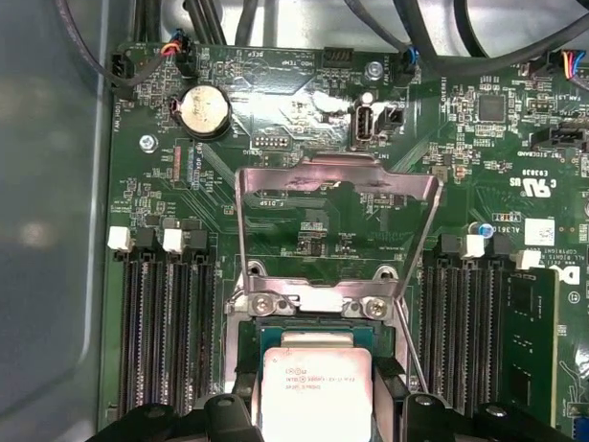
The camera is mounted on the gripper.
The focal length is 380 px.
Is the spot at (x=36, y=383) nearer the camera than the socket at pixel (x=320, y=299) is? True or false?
true
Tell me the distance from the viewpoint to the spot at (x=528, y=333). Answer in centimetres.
14.0 cm
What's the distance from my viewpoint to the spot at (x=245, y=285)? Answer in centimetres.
15.8 cm
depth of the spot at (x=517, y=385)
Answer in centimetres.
14.4 cm
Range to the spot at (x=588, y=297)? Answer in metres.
0.162 m
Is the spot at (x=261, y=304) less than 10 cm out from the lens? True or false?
false
